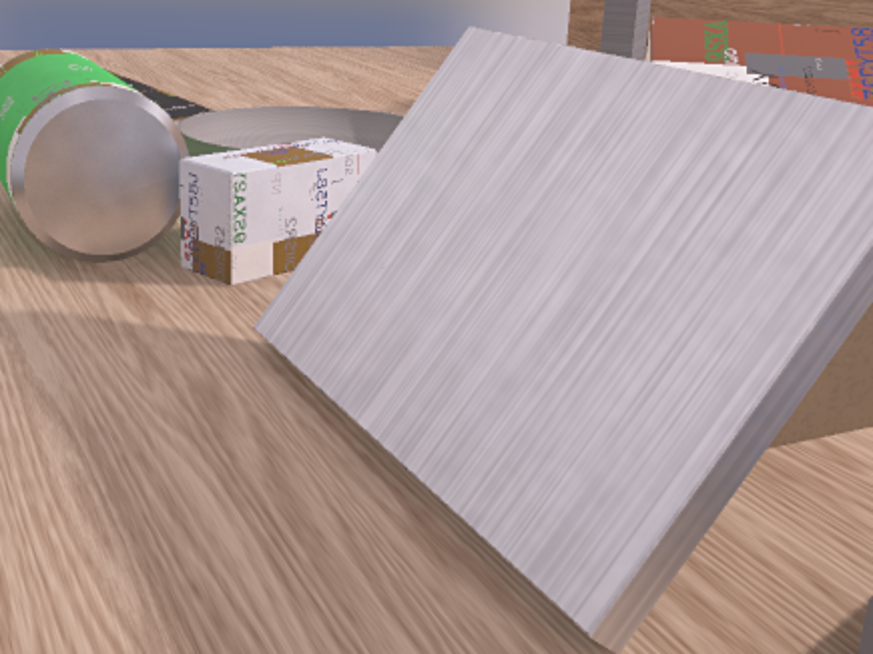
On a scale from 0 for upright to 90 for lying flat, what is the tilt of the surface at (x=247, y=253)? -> 0 degrees
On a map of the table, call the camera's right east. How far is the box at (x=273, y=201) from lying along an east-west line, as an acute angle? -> 49 degrees
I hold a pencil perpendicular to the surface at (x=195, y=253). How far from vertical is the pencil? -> 90 degrees
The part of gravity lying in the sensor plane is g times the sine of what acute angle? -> 70 degrees
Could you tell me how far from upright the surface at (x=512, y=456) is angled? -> 38 degrees
